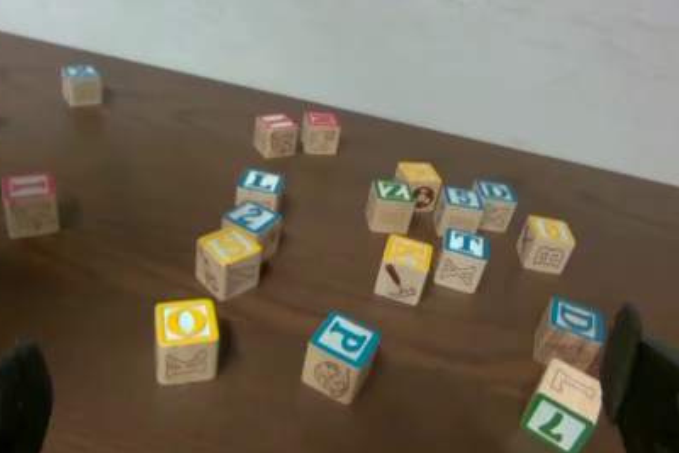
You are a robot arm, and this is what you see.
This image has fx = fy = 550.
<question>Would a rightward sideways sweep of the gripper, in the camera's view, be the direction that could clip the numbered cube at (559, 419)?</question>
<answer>Yes</answer>
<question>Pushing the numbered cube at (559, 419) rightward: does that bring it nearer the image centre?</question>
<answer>No</answer>
